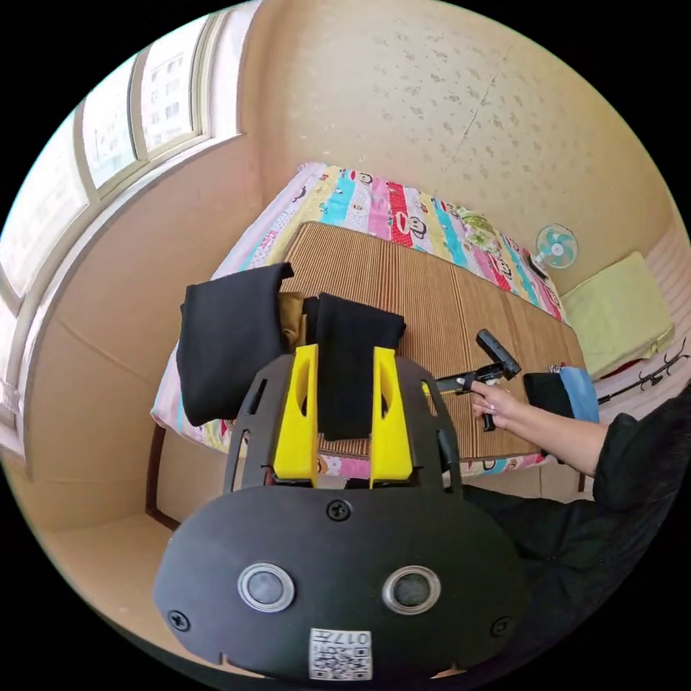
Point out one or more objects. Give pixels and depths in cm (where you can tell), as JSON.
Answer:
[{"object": "black pants", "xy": [357, 359]}, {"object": "small fan", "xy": [556, 247]}, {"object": "striped bamboo mat", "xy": [445, 301]}, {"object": "mustard cloth", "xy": [292, 317], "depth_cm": 44.2}, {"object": "colourful sheet", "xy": [402, 213]}]

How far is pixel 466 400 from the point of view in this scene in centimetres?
56.1

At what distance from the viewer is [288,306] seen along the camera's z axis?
450 millimetres

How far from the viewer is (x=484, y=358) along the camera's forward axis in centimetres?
64.9

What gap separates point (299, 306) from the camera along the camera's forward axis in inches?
18.35
